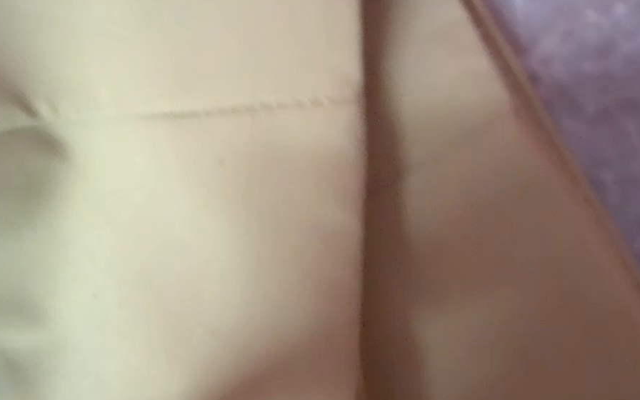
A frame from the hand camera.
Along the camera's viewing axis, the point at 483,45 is 10.6 centimeters out.
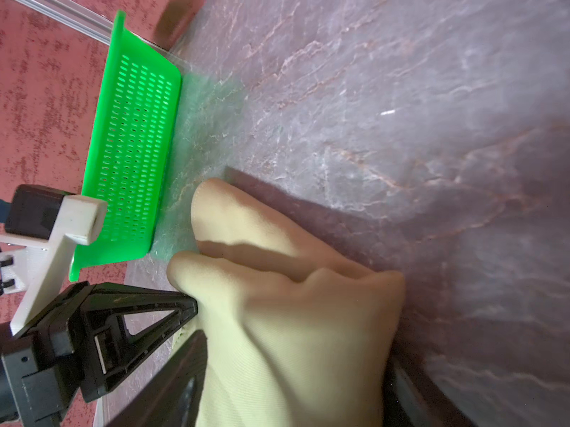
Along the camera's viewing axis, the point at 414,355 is 8.8 centimeters out.
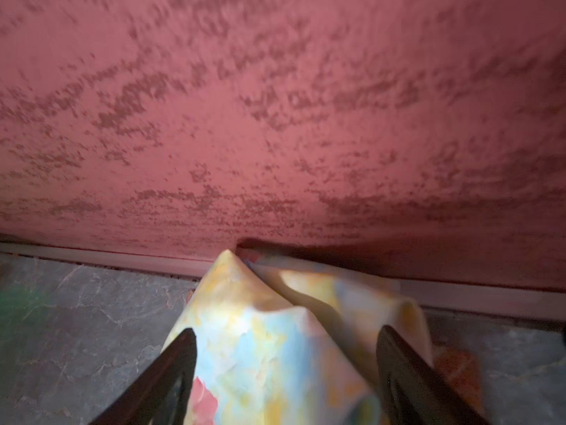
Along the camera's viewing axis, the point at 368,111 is 9.3 centimeters out.
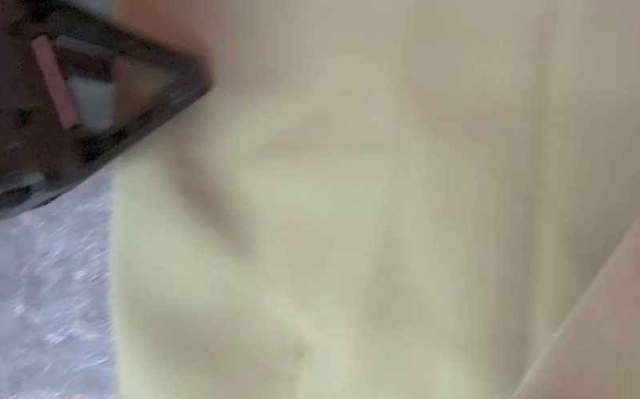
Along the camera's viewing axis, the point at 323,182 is 21.7 centimeters out.
